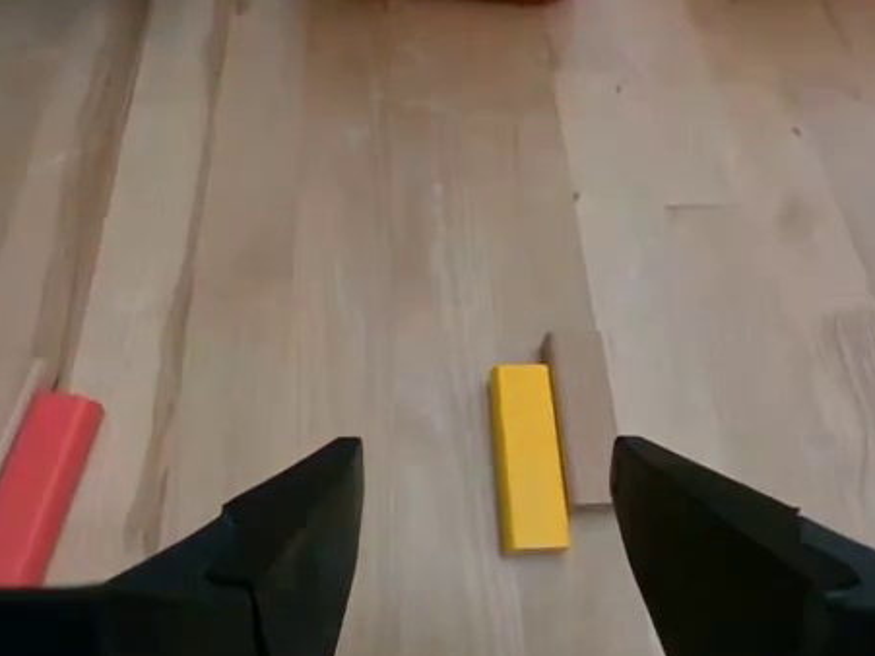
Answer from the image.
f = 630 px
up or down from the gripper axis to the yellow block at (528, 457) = Down.
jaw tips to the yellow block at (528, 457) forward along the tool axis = 0.122 meters.
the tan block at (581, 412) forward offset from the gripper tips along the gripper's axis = 0.137 meters.
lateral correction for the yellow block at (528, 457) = 0.026 meters to the right.
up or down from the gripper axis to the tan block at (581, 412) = Down.
